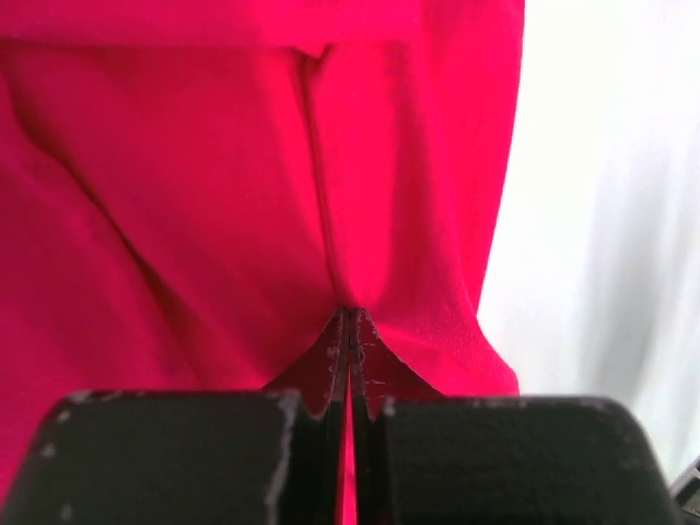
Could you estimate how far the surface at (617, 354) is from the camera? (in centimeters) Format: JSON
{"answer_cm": 27.5}
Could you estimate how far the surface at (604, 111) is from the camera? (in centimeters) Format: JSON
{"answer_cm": 18.7}
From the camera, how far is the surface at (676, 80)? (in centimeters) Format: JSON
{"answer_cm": 20.6}
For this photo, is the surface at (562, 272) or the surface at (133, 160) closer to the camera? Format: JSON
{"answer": "surface at (133, 160)"}
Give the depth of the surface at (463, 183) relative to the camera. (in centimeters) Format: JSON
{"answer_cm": 14.7}
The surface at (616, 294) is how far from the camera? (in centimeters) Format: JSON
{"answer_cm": 24.7}
